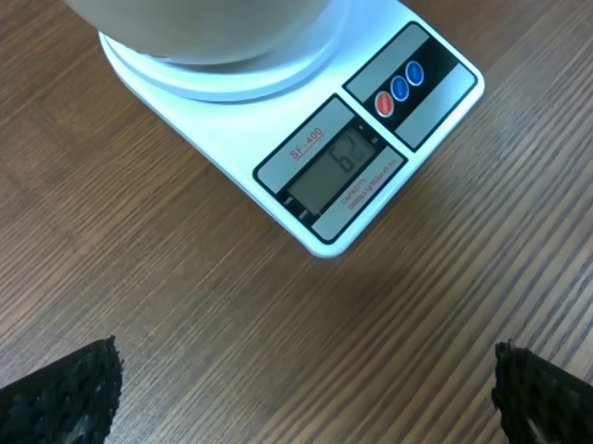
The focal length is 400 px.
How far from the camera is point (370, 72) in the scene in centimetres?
22.8

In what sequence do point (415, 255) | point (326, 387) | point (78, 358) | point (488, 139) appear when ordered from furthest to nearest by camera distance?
point (488, 139) → point (415, 255) → point (326, 387) → point (78, 358)

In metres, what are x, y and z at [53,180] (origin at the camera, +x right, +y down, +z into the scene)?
(-0.135, -0.023, 0.228)

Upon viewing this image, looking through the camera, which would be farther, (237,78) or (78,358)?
(237,78)

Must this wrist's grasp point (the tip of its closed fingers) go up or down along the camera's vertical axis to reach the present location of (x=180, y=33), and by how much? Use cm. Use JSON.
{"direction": "up", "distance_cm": 10.9}

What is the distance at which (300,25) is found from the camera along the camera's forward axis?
0.623 ft

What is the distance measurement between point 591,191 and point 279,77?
0.652 feet

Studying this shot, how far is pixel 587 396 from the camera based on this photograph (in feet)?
0.218

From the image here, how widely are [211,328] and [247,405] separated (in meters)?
0.042

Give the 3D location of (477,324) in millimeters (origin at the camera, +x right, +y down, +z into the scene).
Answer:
(98, 56, 211)

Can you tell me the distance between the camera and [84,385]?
83 mm

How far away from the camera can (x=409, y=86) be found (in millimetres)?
229

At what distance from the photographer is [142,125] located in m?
0.239

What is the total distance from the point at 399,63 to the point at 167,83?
0.130 metres

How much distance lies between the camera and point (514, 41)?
10.41 inches

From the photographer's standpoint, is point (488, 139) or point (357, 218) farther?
point (488, 139)

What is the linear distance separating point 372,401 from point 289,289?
70mm

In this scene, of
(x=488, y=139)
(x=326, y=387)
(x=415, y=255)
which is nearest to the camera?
(x=326, y=387)

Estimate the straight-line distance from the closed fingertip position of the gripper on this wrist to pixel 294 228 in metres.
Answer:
0.113

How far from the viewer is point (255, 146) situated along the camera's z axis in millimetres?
211

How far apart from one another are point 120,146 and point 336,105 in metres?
0.126

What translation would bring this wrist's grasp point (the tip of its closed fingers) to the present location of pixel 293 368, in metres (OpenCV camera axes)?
(-0.005, 0.040, 0.107)

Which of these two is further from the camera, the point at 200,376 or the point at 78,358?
the point at 200,376

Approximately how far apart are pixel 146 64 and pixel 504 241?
21.7 cm

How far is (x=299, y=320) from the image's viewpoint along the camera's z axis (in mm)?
209

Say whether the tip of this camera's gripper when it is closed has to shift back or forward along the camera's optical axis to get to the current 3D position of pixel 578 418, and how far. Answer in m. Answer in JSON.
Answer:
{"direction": "back", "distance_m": 0.029}

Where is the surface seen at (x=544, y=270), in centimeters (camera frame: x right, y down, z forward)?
(14.1, 2.8, 22.0)
